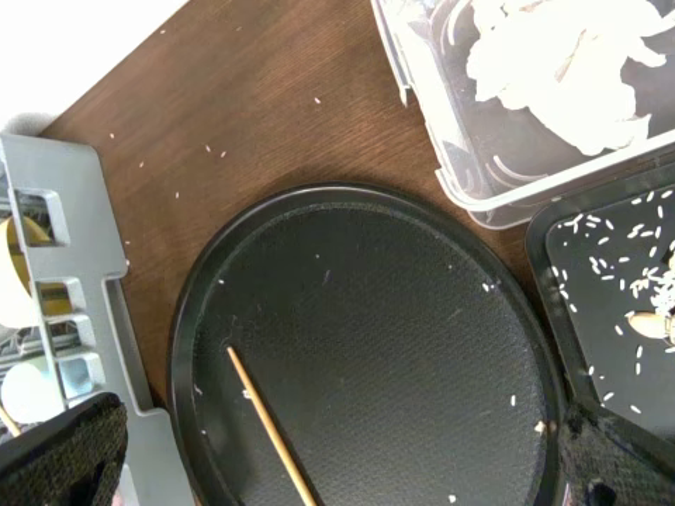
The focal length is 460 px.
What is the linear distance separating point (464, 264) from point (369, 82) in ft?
0.552

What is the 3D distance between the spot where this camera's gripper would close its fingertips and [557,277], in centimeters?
25.7

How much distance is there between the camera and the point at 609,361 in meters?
0.290

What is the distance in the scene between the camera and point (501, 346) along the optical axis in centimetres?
32.1

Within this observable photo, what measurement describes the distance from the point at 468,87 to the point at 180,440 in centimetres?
42.2

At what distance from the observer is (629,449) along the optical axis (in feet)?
0.237

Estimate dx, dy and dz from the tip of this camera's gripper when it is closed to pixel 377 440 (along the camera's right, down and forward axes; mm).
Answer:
(32, 118, 275)

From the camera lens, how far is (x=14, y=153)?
461 millimetres

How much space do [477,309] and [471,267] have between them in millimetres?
31

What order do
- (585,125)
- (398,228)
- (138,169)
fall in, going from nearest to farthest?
(585,125) → (398,228) → (138,169)

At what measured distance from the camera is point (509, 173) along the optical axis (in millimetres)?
315

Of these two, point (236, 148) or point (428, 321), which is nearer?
point (428, 321)

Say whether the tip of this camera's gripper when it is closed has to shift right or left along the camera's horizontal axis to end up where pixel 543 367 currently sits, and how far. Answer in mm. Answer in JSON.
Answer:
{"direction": "right", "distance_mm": 139}

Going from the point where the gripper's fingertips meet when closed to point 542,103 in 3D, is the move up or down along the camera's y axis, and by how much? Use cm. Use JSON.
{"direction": "up", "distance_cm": 13.0}

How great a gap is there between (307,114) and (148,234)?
22.8cm

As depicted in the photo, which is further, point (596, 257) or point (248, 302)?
point (248, 302)

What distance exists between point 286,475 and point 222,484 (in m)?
0.081

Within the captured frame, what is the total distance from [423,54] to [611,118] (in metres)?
0.124

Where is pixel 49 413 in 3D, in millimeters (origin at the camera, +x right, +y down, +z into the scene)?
(-267, 150, 423)

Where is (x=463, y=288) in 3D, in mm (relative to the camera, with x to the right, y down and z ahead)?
(92, 26, 334)

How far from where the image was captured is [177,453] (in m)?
0.476

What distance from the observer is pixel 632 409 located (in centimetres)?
28.5

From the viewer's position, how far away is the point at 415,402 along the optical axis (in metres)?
0.353

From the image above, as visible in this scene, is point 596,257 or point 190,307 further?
point 190,307

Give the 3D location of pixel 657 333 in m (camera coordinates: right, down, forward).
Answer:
(0.197, 0.050, 0.278)

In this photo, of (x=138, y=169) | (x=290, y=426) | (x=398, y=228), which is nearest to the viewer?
(x=398, y=228)

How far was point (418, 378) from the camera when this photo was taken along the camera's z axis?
0.352m
